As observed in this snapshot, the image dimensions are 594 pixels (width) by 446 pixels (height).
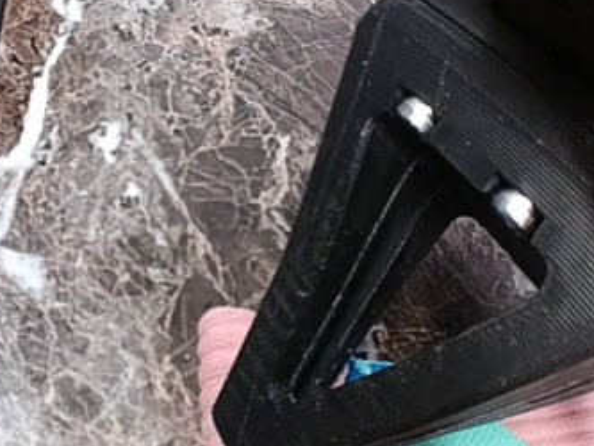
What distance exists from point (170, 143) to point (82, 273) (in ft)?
0.139

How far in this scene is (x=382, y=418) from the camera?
0.083 m

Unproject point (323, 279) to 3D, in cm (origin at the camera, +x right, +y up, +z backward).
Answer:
(0.4, -0.9, -9.4)

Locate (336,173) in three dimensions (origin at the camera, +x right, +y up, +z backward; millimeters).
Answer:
(6, 7, -92)

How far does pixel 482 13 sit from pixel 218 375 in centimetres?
8.0

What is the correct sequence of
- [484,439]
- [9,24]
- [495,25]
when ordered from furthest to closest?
[9,24]
[484,439]
[495,25]

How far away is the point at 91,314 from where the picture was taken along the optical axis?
124mm

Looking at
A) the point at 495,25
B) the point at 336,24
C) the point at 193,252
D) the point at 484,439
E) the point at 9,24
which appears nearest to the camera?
the point at 495,25

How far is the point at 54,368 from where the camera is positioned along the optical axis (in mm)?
116

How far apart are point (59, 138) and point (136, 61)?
35 mm

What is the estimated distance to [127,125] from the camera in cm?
15.3

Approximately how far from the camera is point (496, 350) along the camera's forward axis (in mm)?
72

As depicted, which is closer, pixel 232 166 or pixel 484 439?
pixel 484 439

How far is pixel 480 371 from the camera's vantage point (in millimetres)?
74

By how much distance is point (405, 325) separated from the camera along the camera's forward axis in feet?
0.469

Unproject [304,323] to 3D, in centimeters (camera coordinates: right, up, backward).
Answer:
(0.1, -1.6, -9.6)

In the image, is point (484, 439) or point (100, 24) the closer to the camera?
point (484, 439)

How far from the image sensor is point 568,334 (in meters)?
0.066

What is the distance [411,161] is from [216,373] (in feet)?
0.181

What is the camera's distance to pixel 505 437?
113 mm

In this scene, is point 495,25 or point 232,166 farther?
point 232,166

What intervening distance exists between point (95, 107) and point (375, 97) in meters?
0.092
